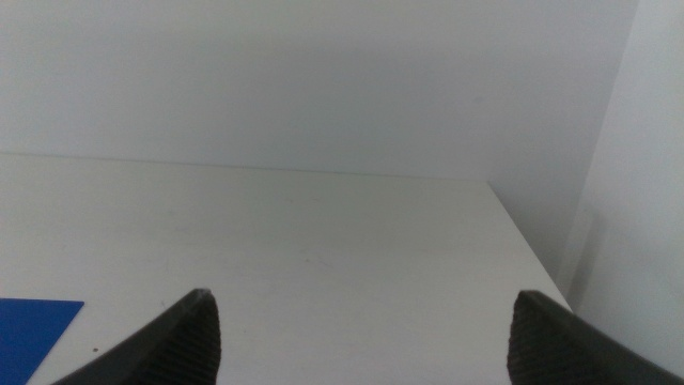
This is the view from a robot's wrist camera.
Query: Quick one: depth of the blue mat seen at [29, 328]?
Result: That's 35.6 centimeters.
